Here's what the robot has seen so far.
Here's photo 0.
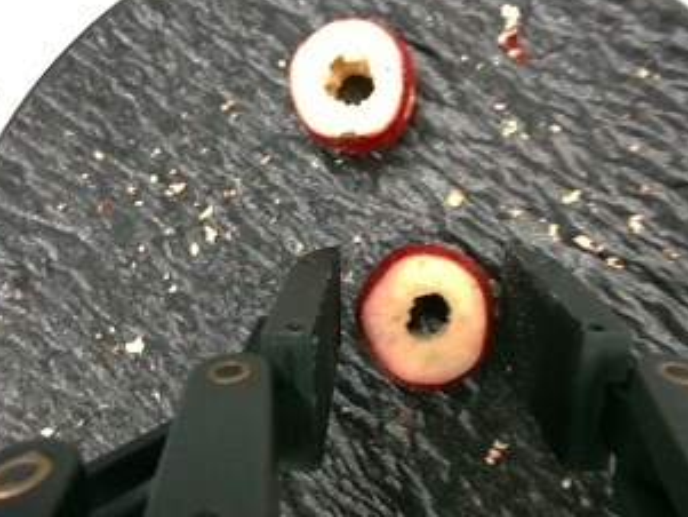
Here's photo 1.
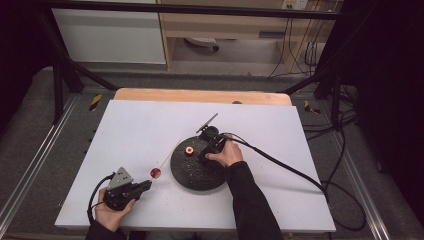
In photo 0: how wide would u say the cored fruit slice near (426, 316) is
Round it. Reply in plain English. Best guess: 3 cm.
